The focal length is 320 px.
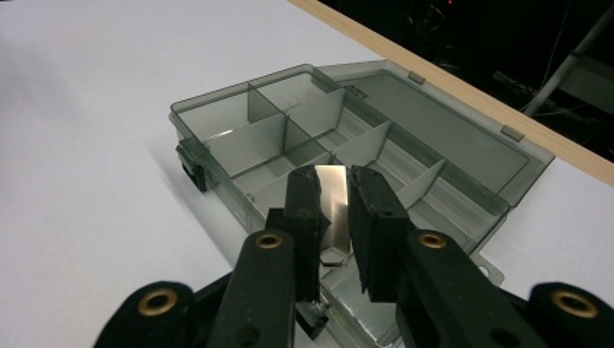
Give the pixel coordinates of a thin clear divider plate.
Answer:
(333,200)

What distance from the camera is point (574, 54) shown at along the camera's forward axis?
1.180m

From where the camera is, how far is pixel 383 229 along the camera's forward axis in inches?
2.87

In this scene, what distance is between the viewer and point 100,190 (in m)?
0.209

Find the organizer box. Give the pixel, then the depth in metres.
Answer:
(239, 131), 0.205 metres

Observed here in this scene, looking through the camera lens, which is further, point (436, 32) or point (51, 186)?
point (436, 32)

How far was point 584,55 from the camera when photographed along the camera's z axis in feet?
3.833

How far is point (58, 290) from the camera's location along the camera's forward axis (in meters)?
0.163

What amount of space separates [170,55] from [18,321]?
0.271m

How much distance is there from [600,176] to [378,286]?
36.0cm

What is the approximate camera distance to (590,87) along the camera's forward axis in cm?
118.5

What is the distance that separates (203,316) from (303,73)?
24.6 cm

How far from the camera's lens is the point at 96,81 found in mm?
288

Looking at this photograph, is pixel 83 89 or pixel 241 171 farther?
pixel 83 89

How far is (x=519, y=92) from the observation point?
1612 millimetres

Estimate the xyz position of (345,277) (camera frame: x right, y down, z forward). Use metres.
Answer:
(0.023, 0.062, 0.188)

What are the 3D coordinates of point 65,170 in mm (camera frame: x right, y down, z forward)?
(-166, -2, 216)

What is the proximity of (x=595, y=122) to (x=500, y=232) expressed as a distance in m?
1.784

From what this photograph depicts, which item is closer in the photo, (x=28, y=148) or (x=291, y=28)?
(x=28, y=148)
